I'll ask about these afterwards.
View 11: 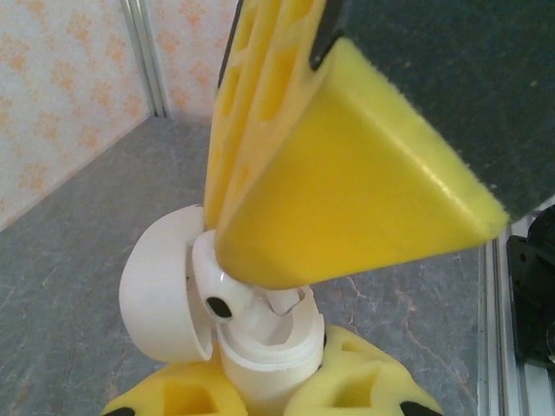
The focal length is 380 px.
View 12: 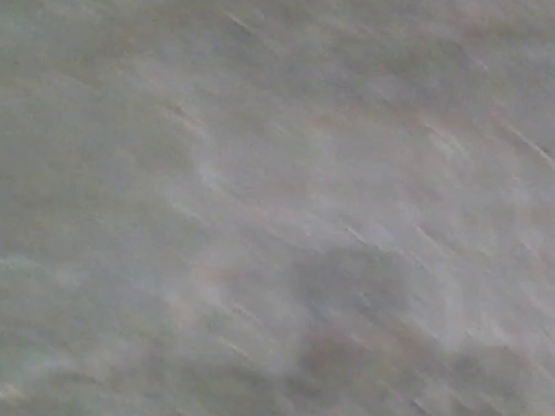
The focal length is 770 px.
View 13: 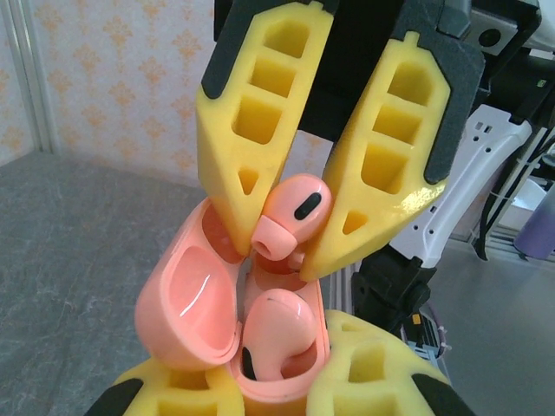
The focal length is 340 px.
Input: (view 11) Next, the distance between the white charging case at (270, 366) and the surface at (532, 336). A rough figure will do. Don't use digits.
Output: Four hundred eighty-two millimetres
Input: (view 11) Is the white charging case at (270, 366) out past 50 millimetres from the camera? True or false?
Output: True
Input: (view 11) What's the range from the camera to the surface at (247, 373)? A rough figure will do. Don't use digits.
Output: Sixty-six millimetres
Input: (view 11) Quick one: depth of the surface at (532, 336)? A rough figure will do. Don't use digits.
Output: Four hundred thirty-four millimetres
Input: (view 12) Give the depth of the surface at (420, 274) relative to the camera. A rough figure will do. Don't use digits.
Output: One hundred ninety-three millimetres
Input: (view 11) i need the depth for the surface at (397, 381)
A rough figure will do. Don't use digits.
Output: Sixty-six millimetres
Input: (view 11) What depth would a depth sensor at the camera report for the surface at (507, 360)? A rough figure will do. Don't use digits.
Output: Four hundred twenty-three millimetres
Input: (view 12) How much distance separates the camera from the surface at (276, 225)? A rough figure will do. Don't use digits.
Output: One hundred ninety-eight millimetres
